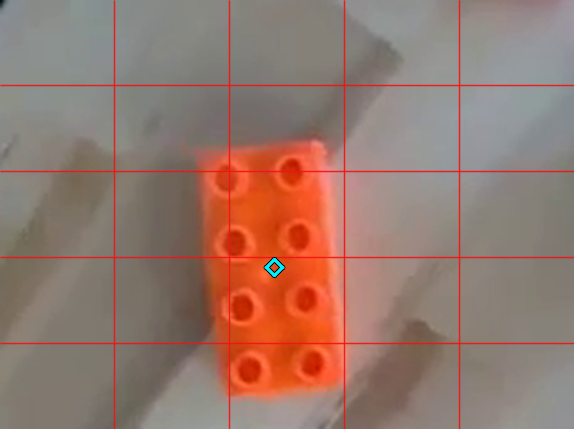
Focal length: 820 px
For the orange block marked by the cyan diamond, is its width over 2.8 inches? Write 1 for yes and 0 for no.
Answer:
0
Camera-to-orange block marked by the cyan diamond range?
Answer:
Approx. 8 inches.
